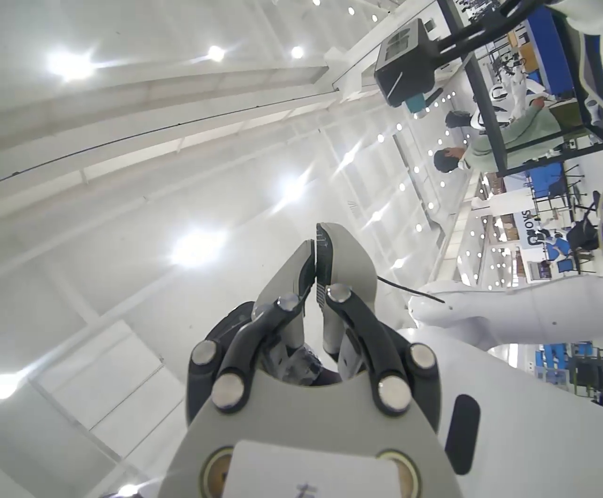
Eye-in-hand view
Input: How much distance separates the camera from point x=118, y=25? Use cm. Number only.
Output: 239.0
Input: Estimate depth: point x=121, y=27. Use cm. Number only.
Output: 241.1
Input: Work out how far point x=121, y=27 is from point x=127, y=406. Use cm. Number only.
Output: 458.1
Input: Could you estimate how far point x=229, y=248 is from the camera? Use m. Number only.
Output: 3.567
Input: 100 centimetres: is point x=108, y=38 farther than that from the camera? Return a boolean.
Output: True
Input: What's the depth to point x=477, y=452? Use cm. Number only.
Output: 18.0
